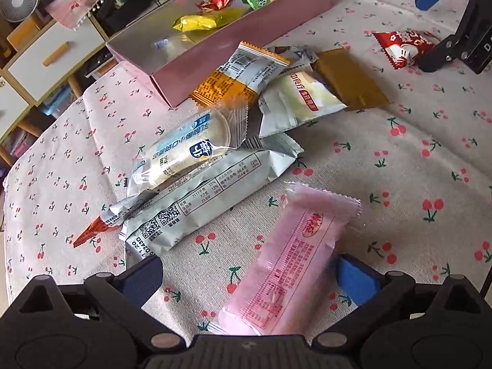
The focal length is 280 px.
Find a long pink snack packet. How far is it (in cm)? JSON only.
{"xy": [290, 264], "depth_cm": 13.4}
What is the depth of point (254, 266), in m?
0.139
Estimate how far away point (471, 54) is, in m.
0.145
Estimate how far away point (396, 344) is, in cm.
5.3
